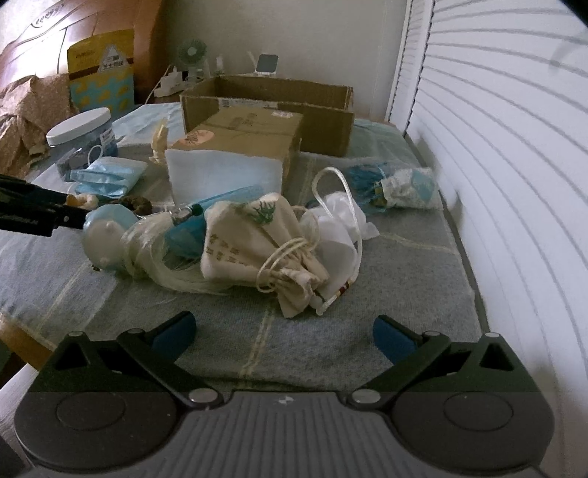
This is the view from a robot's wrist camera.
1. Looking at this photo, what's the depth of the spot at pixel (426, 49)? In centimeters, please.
around 39.2 centimeters
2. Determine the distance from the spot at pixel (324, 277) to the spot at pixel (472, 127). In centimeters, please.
around 25.0 centimeters
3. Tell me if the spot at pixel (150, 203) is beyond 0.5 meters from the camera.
no
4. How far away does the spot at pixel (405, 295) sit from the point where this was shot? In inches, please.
around 7.0 inches
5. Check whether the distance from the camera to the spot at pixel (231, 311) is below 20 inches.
yes
